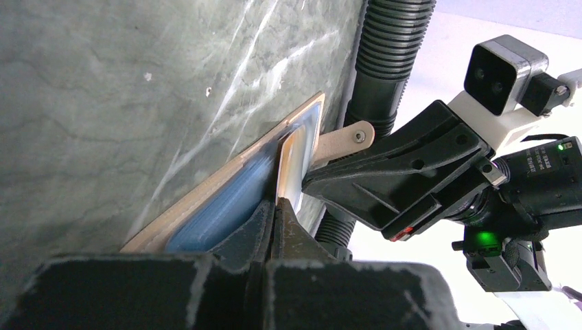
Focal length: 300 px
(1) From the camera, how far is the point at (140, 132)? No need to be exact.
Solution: The depth is 7 centimeters.
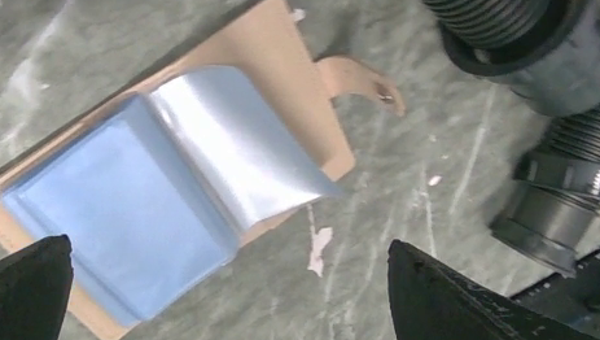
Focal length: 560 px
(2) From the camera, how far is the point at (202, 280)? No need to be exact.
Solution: The depth is 29 centimeters.
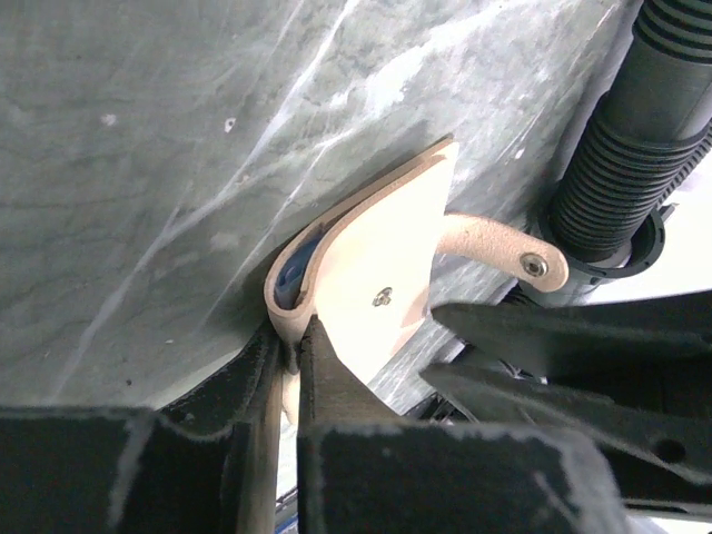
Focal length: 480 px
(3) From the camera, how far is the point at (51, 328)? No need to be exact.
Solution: The depth is 9 centimeters.
